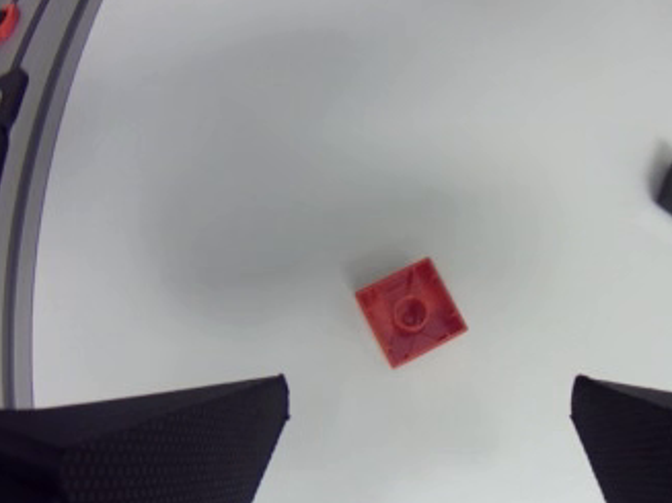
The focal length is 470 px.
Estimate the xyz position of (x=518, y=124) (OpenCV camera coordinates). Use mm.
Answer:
(88, -64, 212)

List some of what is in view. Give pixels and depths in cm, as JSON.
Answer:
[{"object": "red brick", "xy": [412, 313], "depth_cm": 17.5}]

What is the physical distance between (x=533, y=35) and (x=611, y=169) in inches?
3.58

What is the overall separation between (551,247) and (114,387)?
0.21 metres

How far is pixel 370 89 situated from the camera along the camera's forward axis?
8.85 inches

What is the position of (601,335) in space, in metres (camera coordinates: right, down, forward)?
(0.115, 0.037, 0.180)

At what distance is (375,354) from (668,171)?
0.576 ft

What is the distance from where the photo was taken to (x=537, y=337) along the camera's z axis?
18.3 cm

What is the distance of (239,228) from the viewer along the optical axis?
210 mm

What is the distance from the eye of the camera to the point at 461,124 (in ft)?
0.70

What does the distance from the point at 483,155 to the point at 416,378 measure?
108 mm

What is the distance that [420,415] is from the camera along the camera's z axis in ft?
0.59

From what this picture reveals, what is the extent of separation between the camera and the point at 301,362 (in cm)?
19.1

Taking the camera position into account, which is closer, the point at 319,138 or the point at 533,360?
the point at 533,360

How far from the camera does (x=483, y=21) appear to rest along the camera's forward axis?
0.23 meters

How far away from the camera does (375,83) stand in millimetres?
226

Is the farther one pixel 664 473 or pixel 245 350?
pixel 245 350

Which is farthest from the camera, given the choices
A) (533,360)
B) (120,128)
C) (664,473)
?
(120,128)
